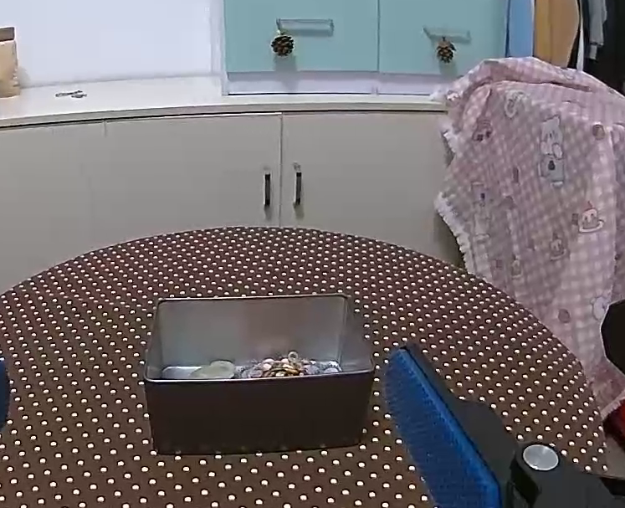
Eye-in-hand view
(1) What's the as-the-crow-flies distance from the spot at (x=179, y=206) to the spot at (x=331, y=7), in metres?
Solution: 0.566 metres
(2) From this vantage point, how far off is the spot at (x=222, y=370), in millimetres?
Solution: 380 millimetres
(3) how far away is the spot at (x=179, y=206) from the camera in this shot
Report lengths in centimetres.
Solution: 109.7 centimetres
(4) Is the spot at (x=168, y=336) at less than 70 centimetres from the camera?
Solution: yes
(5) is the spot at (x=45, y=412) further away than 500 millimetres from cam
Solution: no
